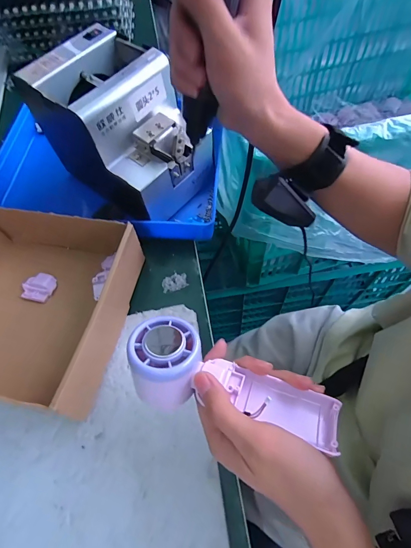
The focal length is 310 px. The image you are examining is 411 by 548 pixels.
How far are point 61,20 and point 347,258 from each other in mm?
646

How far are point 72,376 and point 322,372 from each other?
0.957 ft

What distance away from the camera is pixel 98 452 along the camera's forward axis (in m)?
0.298

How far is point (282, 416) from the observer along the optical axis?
234mm

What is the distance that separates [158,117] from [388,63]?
0.783 m

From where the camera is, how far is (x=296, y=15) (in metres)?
0.650

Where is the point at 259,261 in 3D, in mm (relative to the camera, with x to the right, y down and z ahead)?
(108, -25, 624)

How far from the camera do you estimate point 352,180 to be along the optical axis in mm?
297

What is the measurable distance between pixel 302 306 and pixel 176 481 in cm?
70.5

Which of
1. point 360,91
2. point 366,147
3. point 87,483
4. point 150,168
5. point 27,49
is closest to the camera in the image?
point 87,483

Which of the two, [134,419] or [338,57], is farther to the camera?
[338,57]

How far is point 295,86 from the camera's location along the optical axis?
2.643ft

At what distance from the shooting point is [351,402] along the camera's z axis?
1.175 feet

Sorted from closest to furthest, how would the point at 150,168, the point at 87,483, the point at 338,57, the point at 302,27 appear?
1. the point at 87,483
2. the point at 150,168
3. the point at 302,27
4. the point at 338,57

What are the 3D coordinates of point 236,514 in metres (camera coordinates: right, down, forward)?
(0.027, 0.211, 0.273)

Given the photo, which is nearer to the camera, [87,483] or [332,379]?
[87,483]

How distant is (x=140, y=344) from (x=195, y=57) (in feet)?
0.694

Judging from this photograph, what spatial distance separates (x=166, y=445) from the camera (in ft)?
0.974

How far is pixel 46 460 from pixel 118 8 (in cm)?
68.4

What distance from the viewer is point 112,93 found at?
314 mm

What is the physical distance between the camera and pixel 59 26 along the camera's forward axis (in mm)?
549

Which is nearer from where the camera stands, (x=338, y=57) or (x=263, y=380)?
(x=263, y=380)

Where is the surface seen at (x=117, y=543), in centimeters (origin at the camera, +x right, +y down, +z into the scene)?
(-7.4, 22.8, 26.5)
